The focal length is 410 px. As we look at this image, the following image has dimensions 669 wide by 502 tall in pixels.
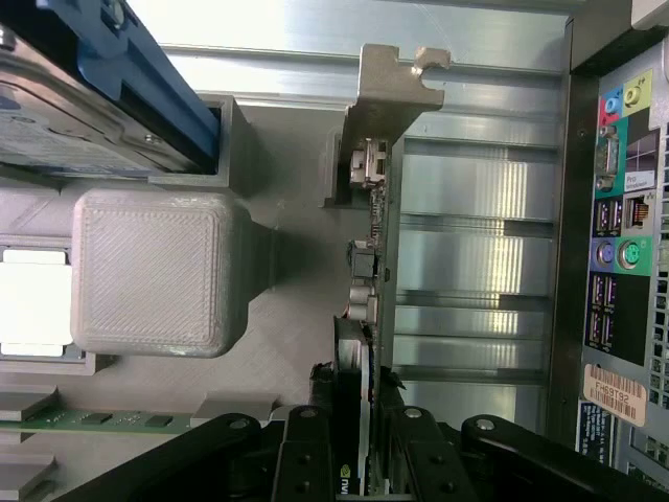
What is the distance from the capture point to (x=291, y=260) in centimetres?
20.8

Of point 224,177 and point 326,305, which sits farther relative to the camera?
point 326,305

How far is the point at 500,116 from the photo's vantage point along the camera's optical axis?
8.53 inches

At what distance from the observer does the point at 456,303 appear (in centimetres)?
21.7

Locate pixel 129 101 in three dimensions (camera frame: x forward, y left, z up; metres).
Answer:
(0.098, 0.049, 0.037)

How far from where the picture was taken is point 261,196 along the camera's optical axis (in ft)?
0.681

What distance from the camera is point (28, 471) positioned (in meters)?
0.199

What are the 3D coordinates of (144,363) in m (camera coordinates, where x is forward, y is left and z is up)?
(0.207, 0.096, -0.055)

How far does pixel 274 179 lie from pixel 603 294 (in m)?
0.167

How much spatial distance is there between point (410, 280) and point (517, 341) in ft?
0.218

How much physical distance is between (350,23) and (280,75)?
0.151 ft

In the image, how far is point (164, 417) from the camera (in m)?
0.201

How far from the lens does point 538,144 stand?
216 mm

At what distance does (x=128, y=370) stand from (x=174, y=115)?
14.3cm

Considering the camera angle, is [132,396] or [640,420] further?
[132,396]

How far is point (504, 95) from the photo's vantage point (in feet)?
0.711

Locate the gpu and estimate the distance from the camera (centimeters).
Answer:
(368,263), 14.4 centimeters

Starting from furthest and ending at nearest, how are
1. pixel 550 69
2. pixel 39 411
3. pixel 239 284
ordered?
pixel 550 69 → pixel 39 411 → pixel 239 284
